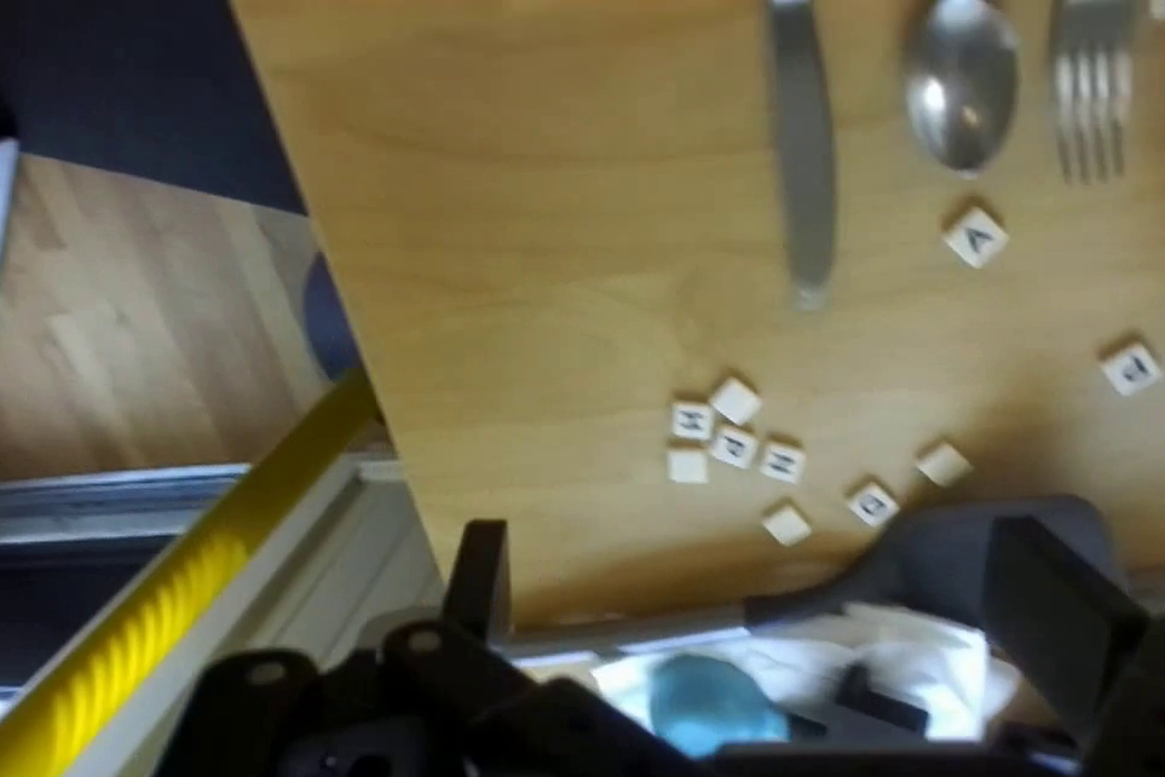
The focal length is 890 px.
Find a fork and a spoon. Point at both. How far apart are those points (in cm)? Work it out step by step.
Fork: pixel (1093, 122), depth ≈ 35.2 cm
Spoon: pixel (963, 76), depth ≈ 34.2 cm
Gap in the image plane ≈ 5.7 cm
Depth gap = 35.2 - 34.2 = 1.0 cm
Distance = √(gap in the image plane² + depth gap²) = √(5.7² + 1.0²) = 5.8 cm
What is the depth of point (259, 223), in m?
1.384
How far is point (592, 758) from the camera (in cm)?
8.6
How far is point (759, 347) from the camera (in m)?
0.430
